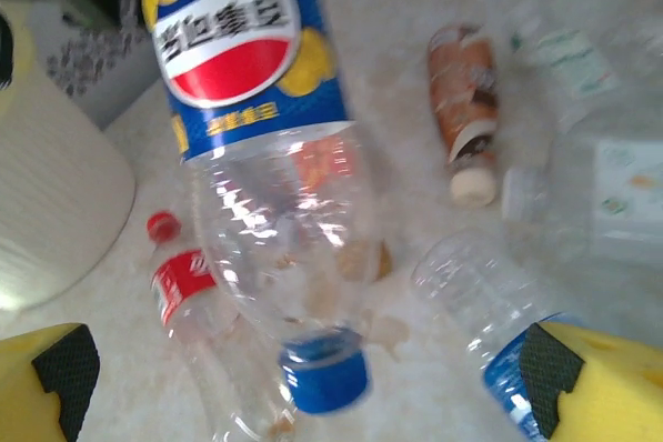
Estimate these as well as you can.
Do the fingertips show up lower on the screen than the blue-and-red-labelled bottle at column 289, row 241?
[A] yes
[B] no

A

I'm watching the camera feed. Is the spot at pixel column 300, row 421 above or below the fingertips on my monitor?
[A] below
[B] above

A

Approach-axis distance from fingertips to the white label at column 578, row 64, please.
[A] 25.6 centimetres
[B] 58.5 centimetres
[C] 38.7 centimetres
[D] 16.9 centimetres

A

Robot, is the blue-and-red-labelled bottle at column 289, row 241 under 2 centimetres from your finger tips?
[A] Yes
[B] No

B

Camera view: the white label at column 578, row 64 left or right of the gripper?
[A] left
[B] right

B

